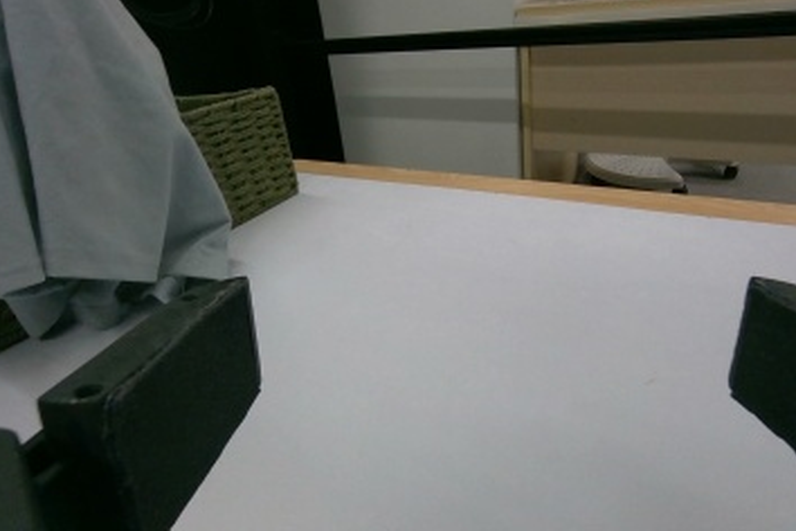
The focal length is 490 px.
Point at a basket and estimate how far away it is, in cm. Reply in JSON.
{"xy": [232, 120], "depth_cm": 47.6}
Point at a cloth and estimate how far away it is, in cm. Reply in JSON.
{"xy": [100, 210], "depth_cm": 32.4}
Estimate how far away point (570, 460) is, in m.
0.219
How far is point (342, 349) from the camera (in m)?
0.306
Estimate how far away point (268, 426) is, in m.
0.255
